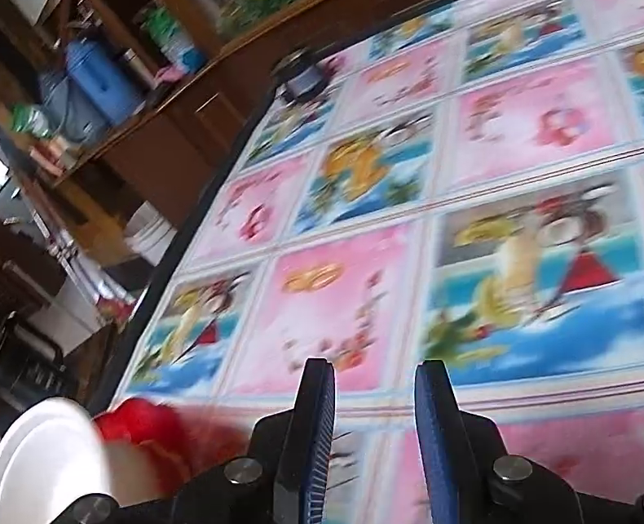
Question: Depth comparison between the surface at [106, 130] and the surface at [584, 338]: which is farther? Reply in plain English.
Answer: The surface at [106, 130] lies farther out.

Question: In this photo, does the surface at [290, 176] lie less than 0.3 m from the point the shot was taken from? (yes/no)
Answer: no

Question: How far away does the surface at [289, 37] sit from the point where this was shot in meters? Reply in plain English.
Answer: It's about 1.38 m away.

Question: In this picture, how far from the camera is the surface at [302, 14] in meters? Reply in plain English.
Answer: About 1.31 m.

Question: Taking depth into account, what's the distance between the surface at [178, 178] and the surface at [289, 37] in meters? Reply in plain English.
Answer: Around 0.66 m, point to point.

